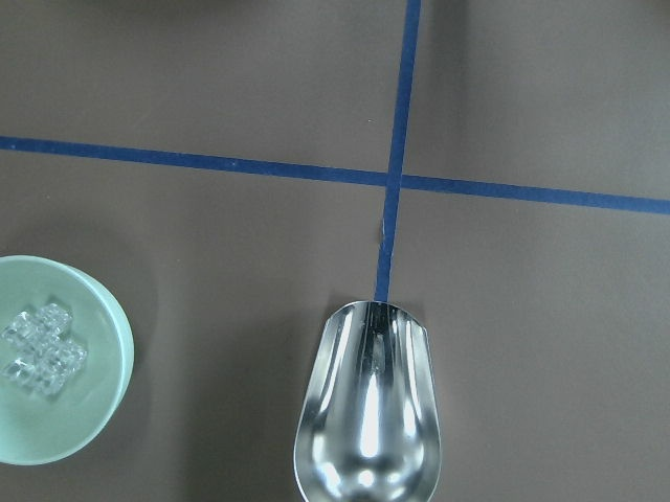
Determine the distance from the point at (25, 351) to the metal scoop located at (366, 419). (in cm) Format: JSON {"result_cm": 25.6}
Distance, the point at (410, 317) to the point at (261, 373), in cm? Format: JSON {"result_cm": 11.8}
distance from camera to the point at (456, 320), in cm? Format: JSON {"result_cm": 35.0}
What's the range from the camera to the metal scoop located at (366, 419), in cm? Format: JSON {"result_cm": 32.8}
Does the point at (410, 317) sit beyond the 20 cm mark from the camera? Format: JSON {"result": true}
